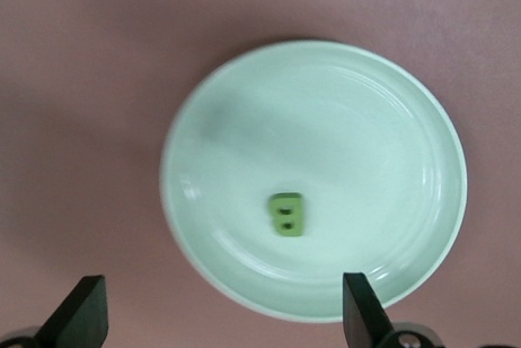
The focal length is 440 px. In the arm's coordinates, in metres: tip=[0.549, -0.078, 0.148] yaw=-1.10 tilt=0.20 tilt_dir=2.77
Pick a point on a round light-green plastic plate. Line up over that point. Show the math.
Round light-green plastic plate: pixel (326, 122)
Where the gripper would land: (266, 159)
Offset right in the image ≈ 0.040 m
Offset up in the image ≈ 0.028 m
Image right, in the arm's axes = (cos(yaw), sin(yaw)) = (cos(-1.10), sin(-1.10)) = (0.454, -0.891)
Image up, in the arm's axes = (-sin(yaw), cos(yaw)) = (0.891, 0.454)
Move = offset right * image right + offset up * image up = 0.040 * (0.454, -0.891) + 0.028 * (0.891, 0.454) = (0.043, -0.023) m
New position = tip + move = (0.549, -0.078) + (0.043, -0.023) = (0.592, -0.101) m
Length of the move = sqrt(0.043^2 + (-0.023)^2) = 0.049 m
Lined up before the move (within 0.02 m)? 0.049 >= 0.02, so no
